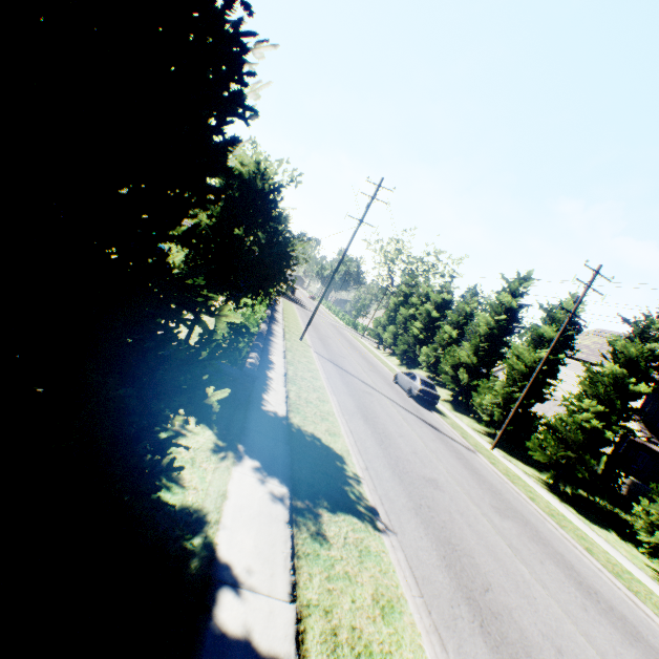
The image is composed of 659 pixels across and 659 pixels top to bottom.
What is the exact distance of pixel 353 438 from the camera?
35.8 ft

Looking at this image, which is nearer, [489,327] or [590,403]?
[590,403]

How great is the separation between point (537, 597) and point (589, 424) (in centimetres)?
1233

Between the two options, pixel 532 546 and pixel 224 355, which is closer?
pixel 224 355

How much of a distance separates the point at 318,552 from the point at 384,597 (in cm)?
115

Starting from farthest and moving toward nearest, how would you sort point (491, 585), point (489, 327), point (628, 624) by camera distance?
1. point (489, 327)
2. point (628, 624)
3. point (491, 585)

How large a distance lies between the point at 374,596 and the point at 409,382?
19826mm

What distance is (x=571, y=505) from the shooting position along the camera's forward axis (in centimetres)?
1650

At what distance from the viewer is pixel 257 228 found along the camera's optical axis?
375 inches

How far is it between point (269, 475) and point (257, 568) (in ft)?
6.94

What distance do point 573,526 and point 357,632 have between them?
44.2 ft

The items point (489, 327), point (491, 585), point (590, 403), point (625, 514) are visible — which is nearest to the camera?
point (491, 585)

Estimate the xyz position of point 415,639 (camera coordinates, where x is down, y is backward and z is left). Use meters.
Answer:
(4.24, -4.57, -1.17)

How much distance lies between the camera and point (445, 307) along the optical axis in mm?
38548

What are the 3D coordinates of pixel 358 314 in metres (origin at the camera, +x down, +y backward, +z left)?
(-2.83, -63.75, -5.43)

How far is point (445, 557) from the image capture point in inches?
276

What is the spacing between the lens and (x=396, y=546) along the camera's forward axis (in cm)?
656

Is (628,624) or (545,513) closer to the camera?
(628,624)

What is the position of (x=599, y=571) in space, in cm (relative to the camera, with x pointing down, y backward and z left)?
(756, -1048, -842)

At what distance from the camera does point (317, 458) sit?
26.8ft

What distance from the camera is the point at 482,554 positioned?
7.85 m

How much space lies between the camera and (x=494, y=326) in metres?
27.1

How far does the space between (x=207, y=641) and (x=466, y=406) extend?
90.5ft
